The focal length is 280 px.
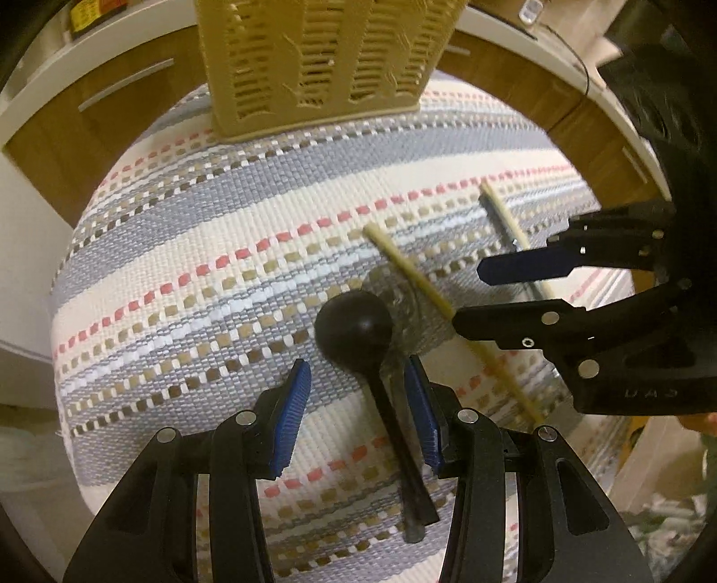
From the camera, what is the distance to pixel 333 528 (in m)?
0.11

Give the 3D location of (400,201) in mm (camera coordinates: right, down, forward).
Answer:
(29, -65, 178)

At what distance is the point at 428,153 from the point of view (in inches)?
7.84

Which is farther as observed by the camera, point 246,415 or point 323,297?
point 323,297

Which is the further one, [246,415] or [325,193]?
[325,193]

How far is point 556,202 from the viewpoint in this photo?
0.22 metres

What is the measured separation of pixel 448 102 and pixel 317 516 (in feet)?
1.22

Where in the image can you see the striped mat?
(188, 251)

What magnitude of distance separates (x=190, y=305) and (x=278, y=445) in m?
0.10

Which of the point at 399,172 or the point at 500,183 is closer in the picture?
the point at 399,172

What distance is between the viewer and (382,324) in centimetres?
14.0

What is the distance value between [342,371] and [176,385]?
0.09m

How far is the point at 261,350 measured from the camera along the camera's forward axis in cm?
13.7

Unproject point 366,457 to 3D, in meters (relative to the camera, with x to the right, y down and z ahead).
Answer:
(0.005, 0.086, 0.129)

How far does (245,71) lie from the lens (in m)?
0.12

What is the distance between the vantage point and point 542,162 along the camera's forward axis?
0.786ft

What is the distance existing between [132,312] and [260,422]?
0.393 feet

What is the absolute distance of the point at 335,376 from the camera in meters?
0.14
